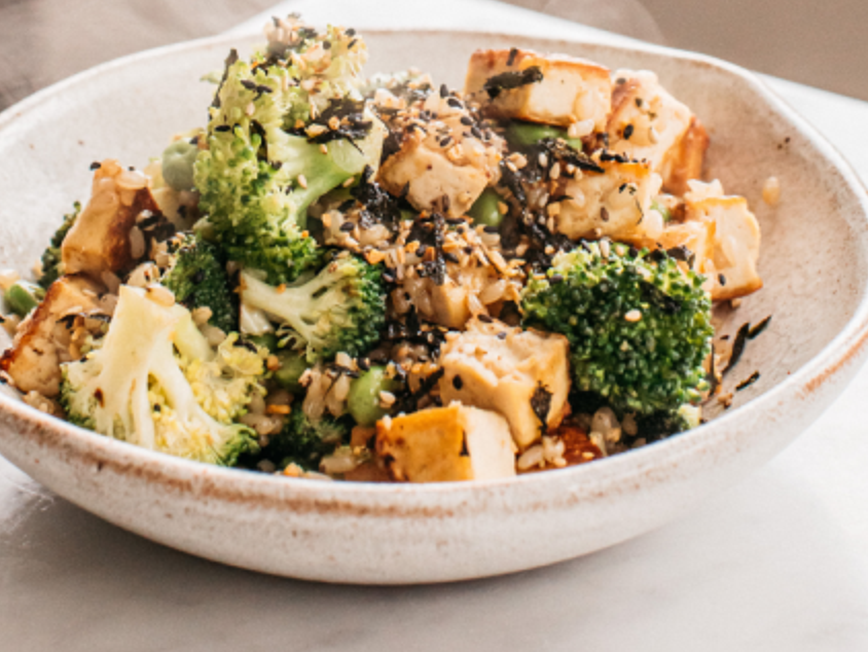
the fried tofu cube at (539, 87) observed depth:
44.2 centimetres.
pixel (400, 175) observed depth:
42.2 centimetres.
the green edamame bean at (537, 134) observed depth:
44.3 centimetres.
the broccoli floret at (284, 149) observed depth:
41.7 centimetres.
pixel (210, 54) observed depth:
50.4 centimetres.
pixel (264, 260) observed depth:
40.2 centimetres.
